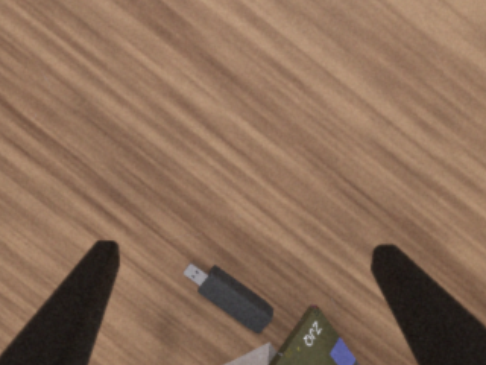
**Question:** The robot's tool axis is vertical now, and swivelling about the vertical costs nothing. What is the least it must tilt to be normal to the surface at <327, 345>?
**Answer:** 52 degrees.

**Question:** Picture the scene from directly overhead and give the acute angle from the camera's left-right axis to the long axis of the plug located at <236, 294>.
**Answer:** 35 degrees.

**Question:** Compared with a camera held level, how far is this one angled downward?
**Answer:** 71 degrees.

